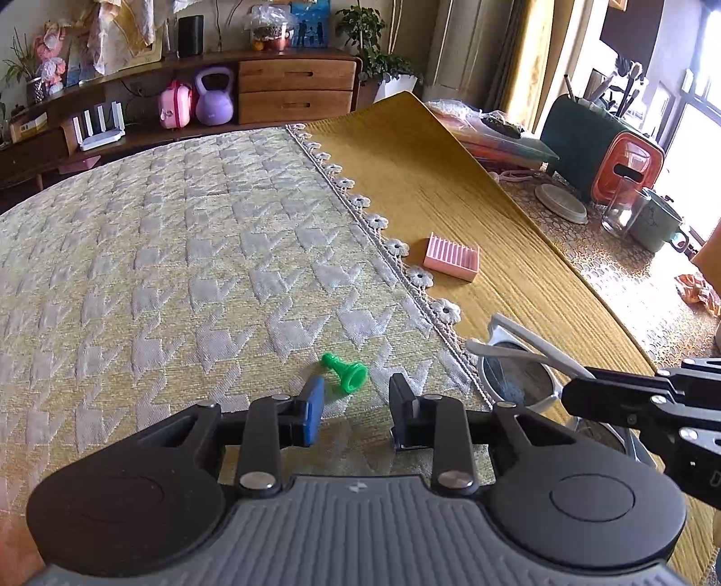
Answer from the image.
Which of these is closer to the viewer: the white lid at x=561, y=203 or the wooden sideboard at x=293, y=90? white lid
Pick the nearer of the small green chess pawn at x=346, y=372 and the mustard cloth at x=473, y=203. small green chess pawn
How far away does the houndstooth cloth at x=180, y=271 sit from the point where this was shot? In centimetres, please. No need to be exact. 22
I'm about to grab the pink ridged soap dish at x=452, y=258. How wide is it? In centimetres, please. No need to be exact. 4
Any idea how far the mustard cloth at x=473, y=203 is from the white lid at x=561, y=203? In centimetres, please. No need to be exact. 15
